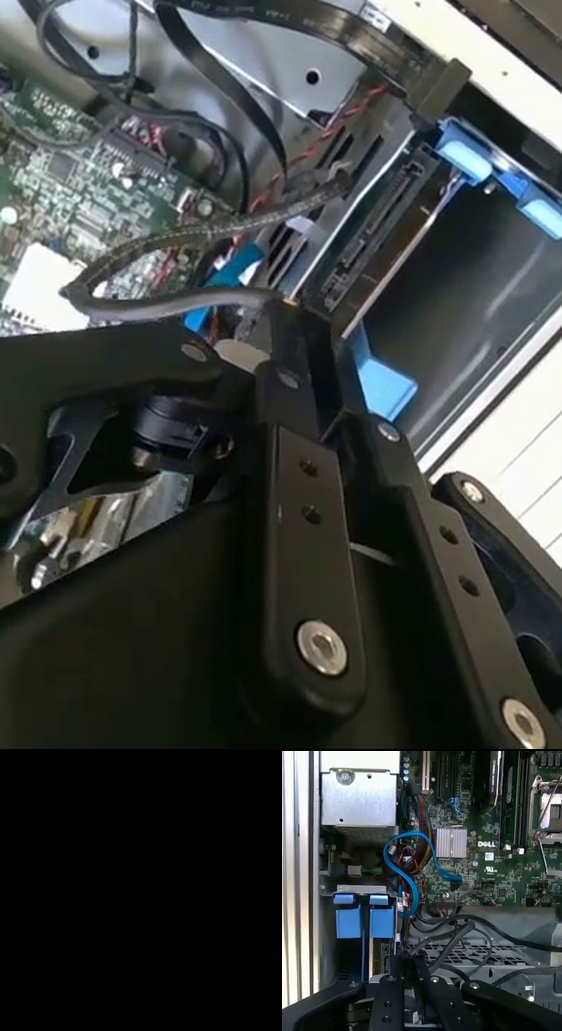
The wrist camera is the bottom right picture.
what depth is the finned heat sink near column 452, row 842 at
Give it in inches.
13.1 in
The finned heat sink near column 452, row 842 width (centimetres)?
4.3 cm
